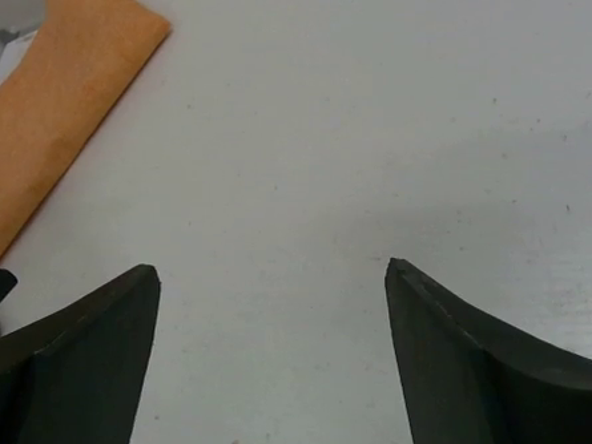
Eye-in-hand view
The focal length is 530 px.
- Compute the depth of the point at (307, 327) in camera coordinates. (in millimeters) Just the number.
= 337
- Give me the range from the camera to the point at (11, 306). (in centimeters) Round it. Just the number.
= 51
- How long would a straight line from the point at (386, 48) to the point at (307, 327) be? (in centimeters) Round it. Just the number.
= 21
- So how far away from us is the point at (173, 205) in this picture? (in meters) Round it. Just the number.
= 0.44
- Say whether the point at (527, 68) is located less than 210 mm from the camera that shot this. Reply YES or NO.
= NO
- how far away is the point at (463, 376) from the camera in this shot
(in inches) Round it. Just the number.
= 3
